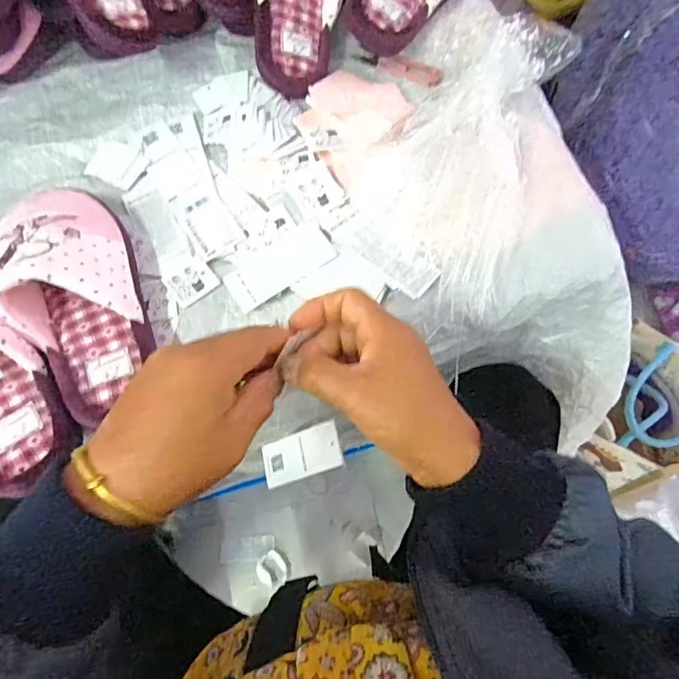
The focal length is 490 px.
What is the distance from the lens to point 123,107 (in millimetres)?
533

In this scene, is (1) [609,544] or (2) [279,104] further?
(2) [279,104]

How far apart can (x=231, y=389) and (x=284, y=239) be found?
0.679 ft

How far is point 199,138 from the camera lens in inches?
19.95

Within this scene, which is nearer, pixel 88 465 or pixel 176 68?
pixel 88 465

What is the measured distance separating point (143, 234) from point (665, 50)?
2.562ft

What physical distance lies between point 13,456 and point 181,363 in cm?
20.5

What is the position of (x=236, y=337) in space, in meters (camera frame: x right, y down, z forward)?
(-0.061, -0.001, 0.290)

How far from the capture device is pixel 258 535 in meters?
0.857

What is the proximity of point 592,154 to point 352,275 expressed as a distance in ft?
2.194

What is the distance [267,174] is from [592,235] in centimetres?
30.5

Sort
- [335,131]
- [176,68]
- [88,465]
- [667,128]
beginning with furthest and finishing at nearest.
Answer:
[667,128] → [176,68] → [335,131] → [88,465]

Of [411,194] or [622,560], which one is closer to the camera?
[622,560]

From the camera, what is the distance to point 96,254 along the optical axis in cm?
40.8

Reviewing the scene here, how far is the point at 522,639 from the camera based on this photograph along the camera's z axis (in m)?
0.234

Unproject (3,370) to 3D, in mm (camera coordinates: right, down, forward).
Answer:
(-268, 25, 394)

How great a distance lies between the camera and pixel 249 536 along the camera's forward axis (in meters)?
0.857

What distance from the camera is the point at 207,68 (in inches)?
21.36

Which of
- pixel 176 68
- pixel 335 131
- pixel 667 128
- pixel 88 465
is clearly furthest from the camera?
pixel 667 128

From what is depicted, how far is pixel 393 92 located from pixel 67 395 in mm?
415

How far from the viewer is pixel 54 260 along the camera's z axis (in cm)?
38.1

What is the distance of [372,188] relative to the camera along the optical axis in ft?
1.467

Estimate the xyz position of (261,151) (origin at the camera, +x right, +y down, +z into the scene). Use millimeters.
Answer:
(-77, -184, 484)
